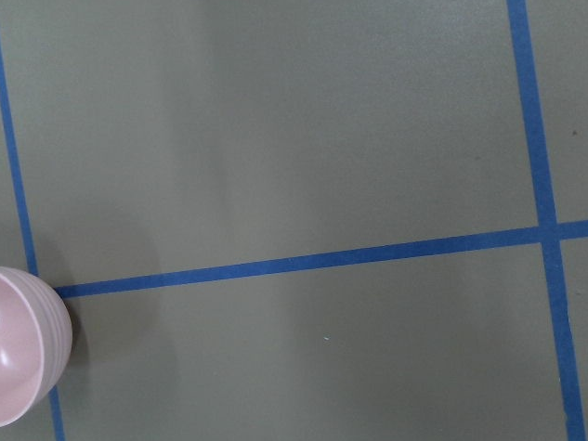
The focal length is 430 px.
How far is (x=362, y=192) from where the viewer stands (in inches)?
11.34

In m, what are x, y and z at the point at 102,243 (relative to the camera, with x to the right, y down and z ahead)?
(-0.154, 0.019, 0.345)

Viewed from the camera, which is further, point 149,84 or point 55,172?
point 55,172

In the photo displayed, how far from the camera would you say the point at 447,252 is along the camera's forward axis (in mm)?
276

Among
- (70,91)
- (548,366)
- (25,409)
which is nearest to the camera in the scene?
(548,366)

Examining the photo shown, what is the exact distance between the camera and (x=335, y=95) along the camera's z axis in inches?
11.39

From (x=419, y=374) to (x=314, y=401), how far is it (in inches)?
3.01

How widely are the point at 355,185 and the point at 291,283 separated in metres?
0.08

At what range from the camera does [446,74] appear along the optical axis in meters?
0.27

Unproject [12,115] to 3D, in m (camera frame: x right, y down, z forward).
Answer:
(-0.239, -0.089, 0.363)

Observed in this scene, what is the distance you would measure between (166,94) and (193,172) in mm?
63

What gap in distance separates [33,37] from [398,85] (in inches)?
11.82

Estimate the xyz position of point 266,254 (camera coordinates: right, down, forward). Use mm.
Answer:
(-20, 25, 309)

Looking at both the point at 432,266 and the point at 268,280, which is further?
the point at 268,280

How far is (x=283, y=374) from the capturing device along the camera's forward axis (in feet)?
1.02

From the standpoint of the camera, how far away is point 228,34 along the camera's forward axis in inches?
12.10

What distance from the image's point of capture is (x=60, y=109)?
34.9cm

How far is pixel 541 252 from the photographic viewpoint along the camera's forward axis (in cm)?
26.1

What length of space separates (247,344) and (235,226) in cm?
8.8

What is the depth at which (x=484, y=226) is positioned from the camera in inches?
10.59

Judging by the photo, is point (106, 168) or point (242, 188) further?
point (106, 168)

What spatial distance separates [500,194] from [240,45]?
20.3 centimetres

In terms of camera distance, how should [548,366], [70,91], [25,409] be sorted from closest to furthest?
[548,366], [25,409], [70,91]
